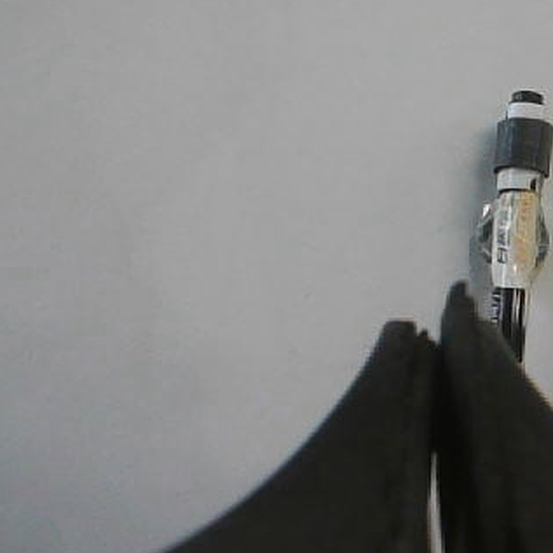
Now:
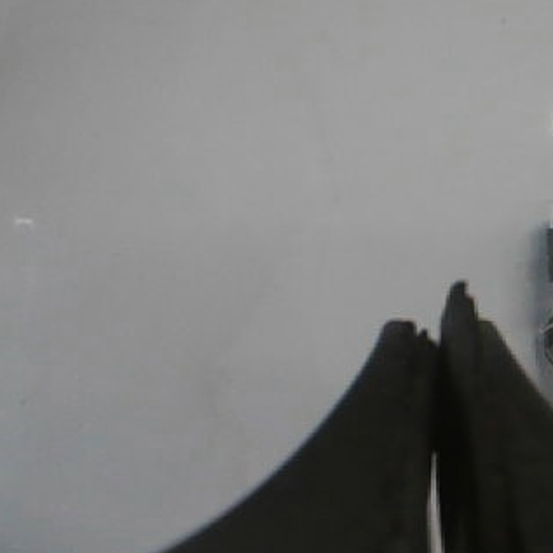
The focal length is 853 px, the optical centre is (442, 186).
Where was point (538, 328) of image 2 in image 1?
[475, 227]
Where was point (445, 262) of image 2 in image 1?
[392, 151]
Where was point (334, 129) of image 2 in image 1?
[300, 8]
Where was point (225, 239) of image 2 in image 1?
[172, 98]
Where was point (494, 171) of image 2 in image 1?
[452, 71]
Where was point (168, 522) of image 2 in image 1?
[60, 379]
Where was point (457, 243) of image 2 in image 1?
[407, 134]
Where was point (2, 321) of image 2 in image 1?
out of view
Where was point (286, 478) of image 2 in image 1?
on the gripper
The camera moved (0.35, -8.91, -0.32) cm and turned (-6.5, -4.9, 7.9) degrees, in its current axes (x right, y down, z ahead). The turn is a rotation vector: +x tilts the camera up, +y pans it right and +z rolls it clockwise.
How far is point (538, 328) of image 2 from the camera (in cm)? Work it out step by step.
In image 1: (475, 227)
Lens distortion: small
With the camera's turn undone = (475, 227) rotated by (6.5, 4.9, -7.9) degrees = (547, 120)
Shift in y = 120 - 328 = -208 px
Pixels from centre = 120 - 186 = -66 px
Depth = (focal length * move down - pixels from centre * move ahead) / shift = (853 * (-8.91) - (-66) * (-0.32)) / (-208) = (-7600.23 - 21.12) / (-208) = -7621.35 / (-208) = 36.6 cm
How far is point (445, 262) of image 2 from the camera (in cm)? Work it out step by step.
In image 1: (392, 151)
Lens distortion: small
With the camera's turn undone = (392, 151) rotated by (6.5, 4.9, -7.9) degrees = (454, 56)
Shift in y = 56 - 262 = -206 px
Pixels from centre = 56 - 186 = -130 px
Depth = (focal length * move down - pixels from centre * move ahead) / shift = (853 * (-8.91) - (-130) * (-0.32)) / (-206) = (-7600.23 - 41.6) / (-206) = -7641.83 / (-206) = 37.1 cm
